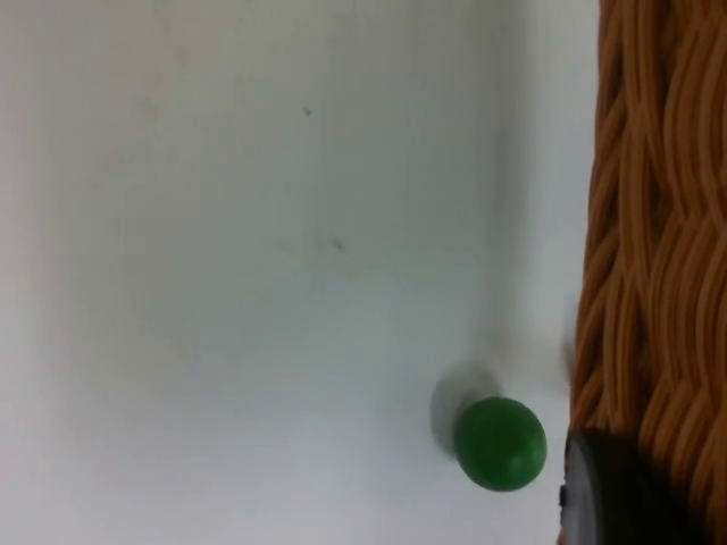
Guess how far the surface at <314, 98> is from the lens. (Unit: centimeters) Answer: 29.6
Guess how far the surface at <561, 103> is from the lens. (Unit: centimeters) Answer: 35.3
Guess how far the surface at <107, 262> is from the lens. (Unit: centimeters) Answer: 26.8
Guess how far the surface at <453, 115> is from the lens. (Unit: centimeters) Answer: 32.6
Guess how far the surface at <194, 236> is from the lens. (Unit: centimeters) Answer: 28.1
Guess how far the surface at <10, 61> is from the lens. (Unit: centimeters) Answer: 24.7
